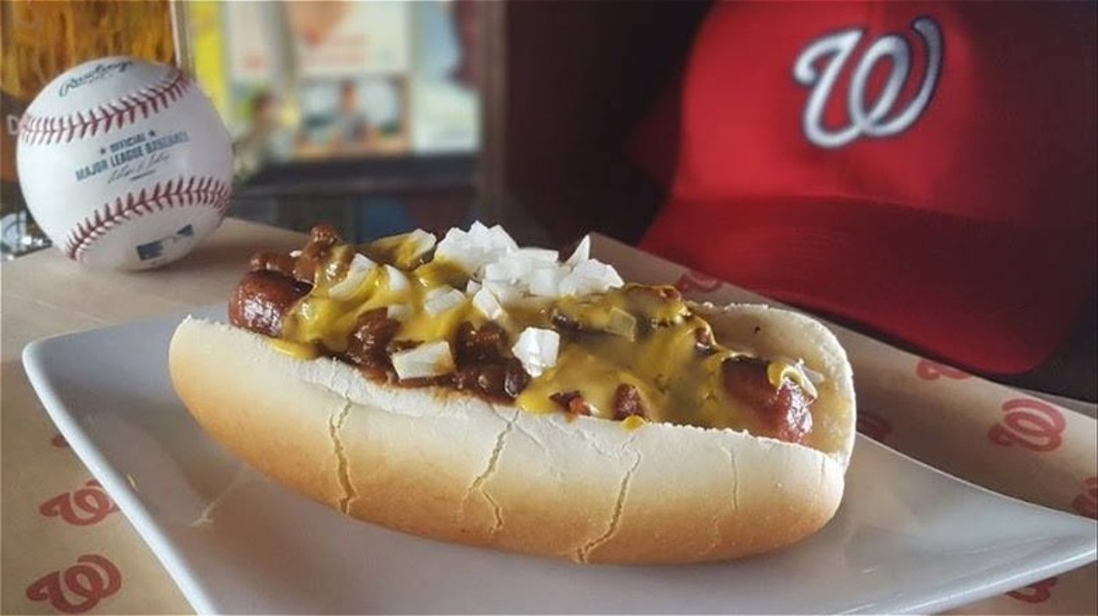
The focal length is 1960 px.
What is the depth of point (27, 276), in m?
0.621
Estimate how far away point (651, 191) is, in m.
0.933
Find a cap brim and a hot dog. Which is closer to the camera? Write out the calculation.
Cap brim: pixel (895, 270), depth: about 68.7 cm
Hot dog: pixel (524, 400), depth: about 47.2 cm
Comparison: 47.2 < 68.7
Answer: hot dog
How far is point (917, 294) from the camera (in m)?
0.676
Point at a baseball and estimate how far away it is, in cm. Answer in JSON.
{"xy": [125, 163], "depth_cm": 59.4}
